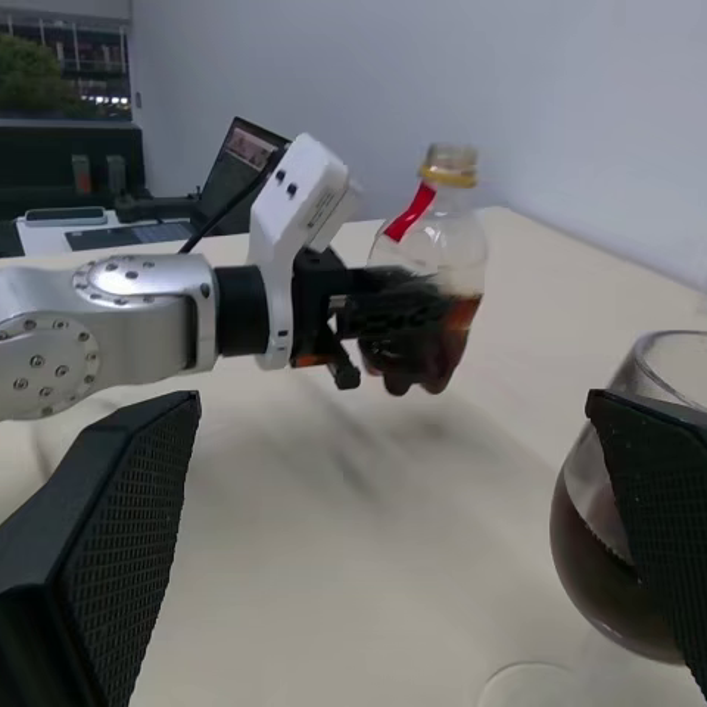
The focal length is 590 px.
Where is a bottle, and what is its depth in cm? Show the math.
Position in the image: (436, 243)
Edge pixels: (368, 264), (484, 276)
Size in the image = sqrt((484 - 368)^2 + (276 - 264)^2) = 117 px
True size ≈ 6.8 cm
Distance = focal length * true size / size in the image = 590 * 6.8 / 117 = 34.3 cm
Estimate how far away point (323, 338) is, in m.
0.325
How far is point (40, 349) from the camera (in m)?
0.241
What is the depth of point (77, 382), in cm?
25.9
